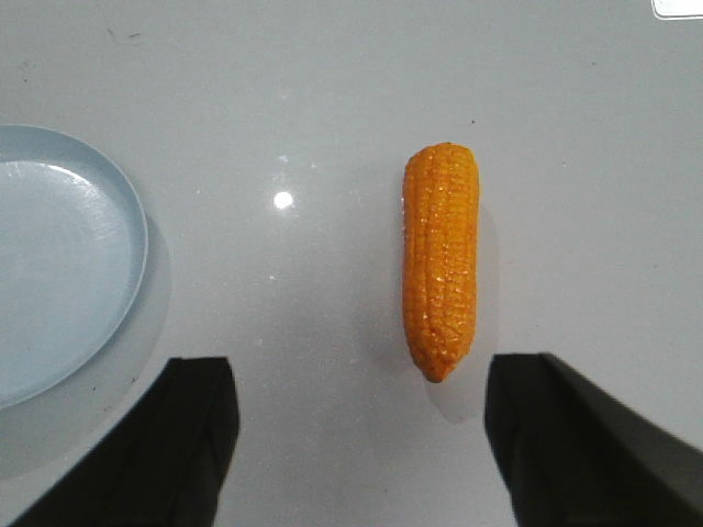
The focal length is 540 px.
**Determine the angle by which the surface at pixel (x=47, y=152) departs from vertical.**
51 deg

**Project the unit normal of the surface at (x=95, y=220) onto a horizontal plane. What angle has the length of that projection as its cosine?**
90 deg

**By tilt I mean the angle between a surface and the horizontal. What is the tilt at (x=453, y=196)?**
13 deg

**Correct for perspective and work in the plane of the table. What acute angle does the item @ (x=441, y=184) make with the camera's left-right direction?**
85 deg

